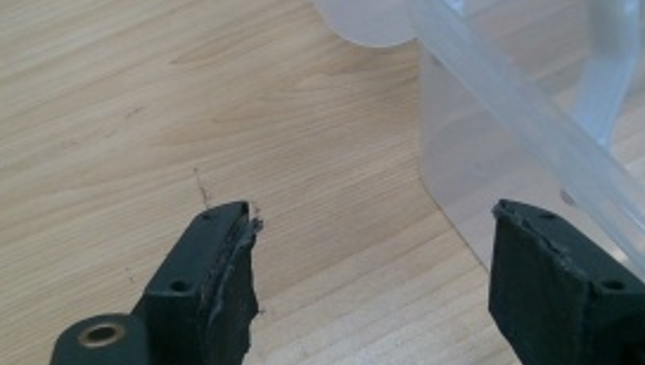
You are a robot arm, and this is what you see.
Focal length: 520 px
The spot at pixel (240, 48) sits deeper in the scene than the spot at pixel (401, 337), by 102 mm.
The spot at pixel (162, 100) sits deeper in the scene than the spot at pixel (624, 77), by 173 mm.
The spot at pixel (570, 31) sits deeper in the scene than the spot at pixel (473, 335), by 81 mm.
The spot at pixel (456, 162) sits 203 mm from the camera.
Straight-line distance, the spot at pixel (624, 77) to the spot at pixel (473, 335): 116 mm.
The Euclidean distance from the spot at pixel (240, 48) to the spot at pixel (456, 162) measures 156 mm.
